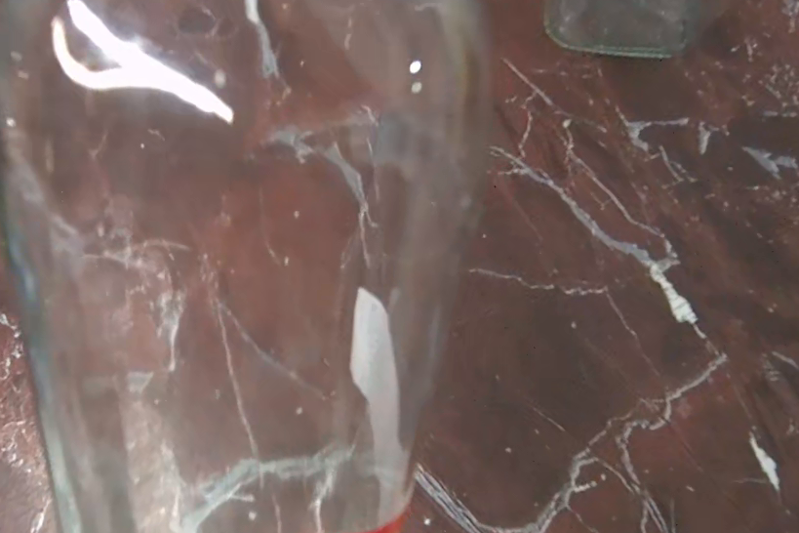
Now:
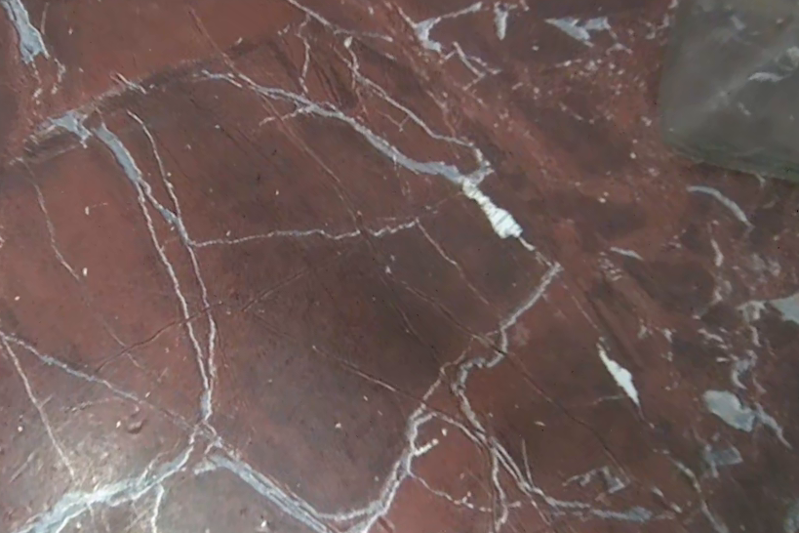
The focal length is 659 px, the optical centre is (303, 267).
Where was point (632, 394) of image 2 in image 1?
[774, 482]
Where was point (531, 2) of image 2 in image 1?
[731, 129]
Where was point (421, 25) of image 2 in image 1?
[633, 125]
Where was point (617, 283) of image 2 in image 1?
[773, 383]
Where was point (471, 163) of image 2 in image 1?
[660, 251]
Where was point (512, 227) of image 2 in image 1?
[689, 315]
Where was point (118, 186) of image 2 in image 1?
[337, 200]
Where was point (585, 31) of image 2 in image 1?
[775, 165]
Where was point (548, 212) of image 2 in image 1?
[722, 309]
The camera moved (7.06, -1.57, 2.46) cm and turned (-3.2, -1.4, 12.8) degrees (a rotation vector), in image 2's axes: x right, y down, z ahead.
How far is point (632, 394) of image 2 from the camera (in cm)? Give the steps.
Match in image 1: (774, 482)
Lens distortion: small, but non-square pixels can throw off triangulation
Estimated depth ≈ 17.7 cm
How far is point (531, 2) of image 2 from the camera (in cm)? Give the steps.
Match in image 1: (731, 129)
Lens distortion: small, but non-square pixels can throw off triangulation
Estimated depth ≈ 19.5 cm
